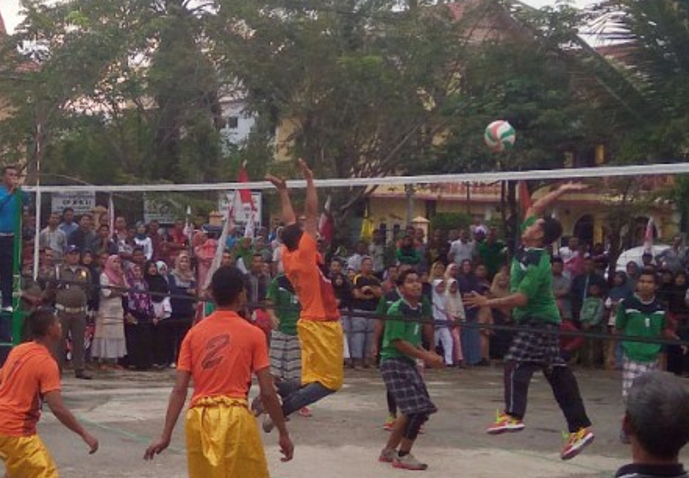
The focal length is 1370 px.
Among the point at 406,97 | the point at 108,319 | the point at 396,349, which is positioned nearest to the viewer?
the point at 396,349

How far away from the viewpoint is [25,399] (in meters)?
8.37

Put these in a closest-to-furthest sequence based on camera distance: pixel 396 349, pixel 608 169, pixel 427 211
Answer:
pixel 608 169, pixel 396 349, pixel 427 211

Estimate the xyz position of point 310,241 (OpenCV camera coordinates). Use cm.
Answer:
(-26, 2, 1048)

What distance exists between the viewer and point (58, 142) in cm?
3117

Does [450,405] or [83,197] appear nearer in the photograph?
[450,405]

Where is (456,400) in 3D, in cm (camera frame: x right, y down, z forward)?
(138, 199, 1680)

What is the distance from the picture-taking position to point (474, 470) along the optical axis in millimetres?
11660

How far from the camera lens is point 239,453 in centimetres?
727

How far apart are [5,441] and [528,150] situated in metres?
19.1

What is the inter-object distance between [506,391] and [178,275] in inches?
374

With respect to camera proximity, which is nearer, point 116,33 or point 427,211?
point 116,33

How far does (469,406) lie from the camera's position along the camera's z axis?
16203 millimetres

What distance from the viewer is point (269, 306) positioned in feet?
45.0

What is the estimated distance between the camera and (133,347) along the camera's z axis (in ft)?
63.9

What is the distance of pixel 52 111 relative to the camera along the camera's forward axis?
26478mm

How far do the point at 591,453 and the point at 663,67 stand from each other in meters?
9.73

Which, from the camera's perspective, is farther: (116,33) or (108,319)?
(116,33)

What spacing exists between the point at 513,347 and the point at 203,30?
1973 centimetres

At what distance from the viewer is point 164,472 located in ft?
36.2

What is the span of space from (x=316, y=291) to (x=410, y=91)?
17.7 metres

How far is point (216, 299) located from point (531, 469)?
518cm

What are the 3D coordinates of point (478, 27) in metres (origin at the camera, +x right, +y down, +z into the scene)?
(2.78, -4.38, 28.34)
